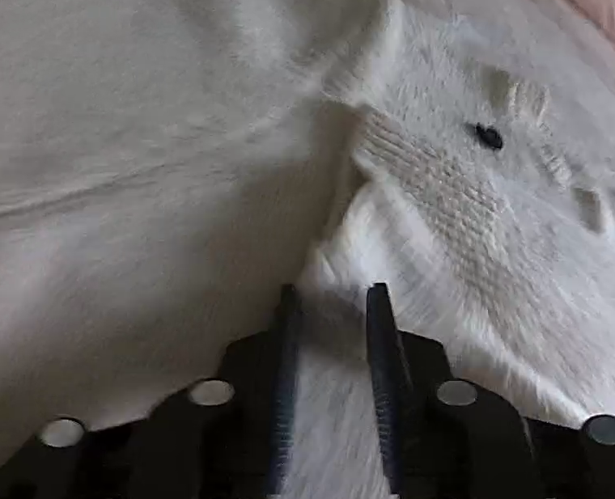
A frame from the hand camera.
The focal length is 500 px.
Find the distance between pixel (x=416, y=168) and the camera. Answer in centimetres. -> 18.9
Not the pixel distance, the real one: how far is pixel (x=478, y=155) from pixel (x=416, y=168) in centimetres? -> 5.6
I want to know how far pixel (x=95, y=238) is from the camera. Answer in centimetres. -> 11.5
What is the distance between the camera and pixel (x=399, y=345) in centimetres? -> 10.0
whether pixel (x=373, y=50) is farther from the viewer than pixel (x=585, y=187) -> No
